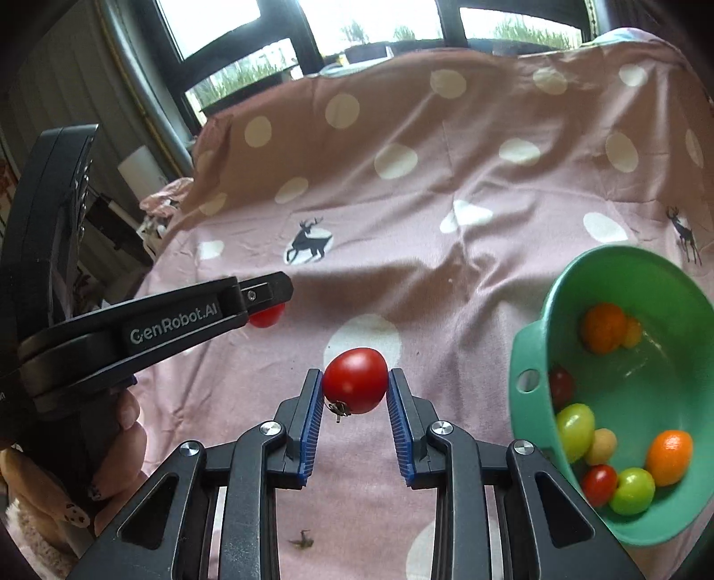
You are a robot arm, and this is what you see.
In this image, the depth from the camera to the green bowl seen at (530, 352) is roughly 118mm.
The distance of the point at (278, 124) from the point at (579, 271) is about 557mm.
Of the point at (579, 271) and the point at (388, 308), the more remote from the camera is the point at (388, 308).
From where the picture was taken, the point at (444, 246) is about 243mm away.
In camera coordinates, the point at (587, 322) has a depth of 156mm.
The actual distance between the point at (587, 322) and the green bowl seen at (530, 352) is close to 99mm.
